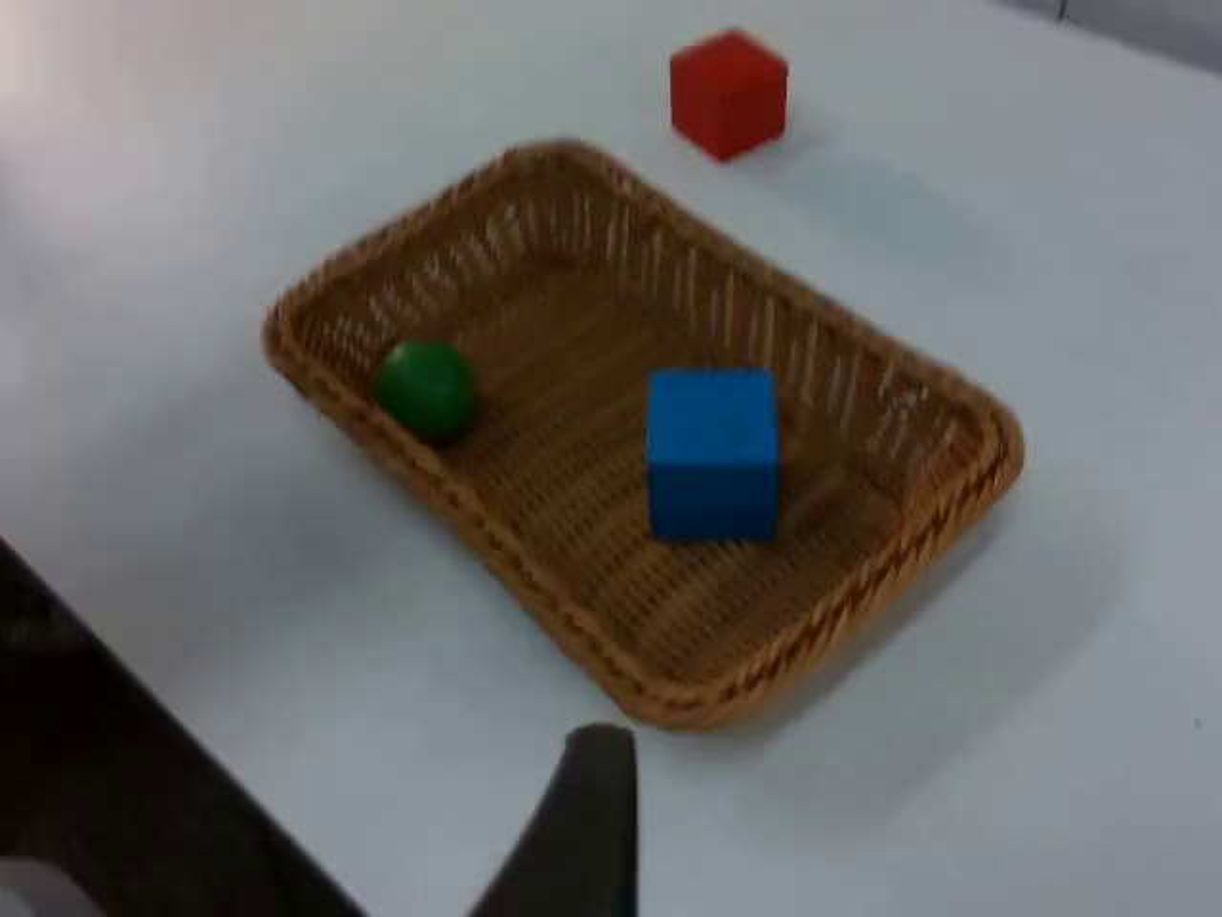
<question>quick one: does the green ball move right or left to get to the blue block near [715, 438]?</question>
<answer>Right</answer>
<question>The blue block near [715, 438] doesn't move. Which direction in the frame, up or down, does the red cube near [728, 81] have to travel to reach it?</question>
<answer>Down</answer>
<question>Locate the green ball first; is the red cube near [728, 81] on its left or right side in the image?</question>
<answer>Right</answer>
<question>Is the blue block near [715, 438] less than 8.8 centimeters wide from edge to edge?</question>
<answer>Yep</answer>
